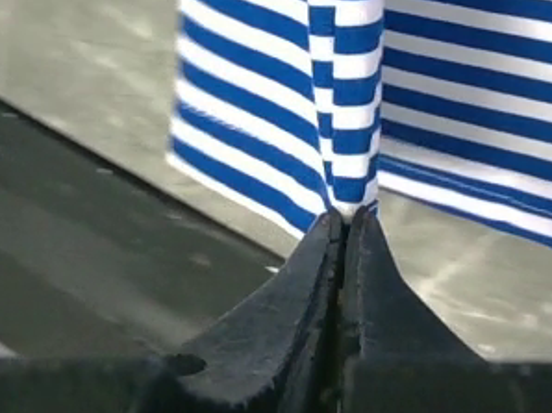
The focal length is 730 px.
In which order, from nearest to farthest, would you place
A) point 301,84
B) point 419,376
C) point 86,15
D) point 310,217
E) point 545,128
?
1. point 419,376
2. point 545,128
3. point 301,84
4. point 310,217
5. point 86,15

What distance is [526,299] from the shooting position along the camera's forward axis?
19.5 cm

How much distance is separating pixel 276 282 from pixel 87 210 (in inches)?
7.28

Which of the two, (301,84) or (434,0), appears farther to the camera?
(301,84)

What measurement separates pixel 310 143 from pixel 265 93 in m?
0.019

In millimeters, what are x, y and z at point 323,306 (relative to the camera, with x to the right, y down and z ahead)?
(6, 13, 98)

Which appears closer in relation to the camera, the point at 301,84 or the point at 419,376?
the point at 419,376

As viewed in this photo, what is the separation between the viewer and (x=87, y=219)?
0.282m

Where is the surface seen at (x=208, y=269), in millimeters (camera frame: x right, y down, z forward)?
(-22, 21, 257)

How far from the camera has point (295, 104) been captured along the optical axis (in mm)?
204

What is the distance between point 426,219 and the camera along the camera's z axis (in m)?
0.202

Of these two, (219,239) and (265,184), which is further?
(219,239)

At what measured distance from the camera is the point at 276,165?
0.220 metres

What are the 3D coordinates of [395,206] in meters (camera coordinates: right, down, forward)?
(0.034, 0.000, 0.206)

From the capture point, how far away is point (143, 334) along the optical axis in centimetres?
29.1

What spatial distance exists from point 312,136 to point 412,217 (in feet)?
0.120

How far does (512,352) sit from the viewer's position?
0.205 m

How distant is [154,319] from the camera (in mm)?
283

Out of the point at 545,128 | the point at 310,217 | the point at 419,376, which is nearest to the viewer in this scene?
the point at 419,376

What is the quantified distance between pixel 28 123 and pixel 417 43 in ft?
0.540

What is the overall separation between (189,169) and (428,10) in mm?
104

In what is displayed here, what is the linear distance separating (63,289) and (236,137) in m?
0.122

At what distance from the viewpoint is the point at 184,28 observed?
0.721 ft
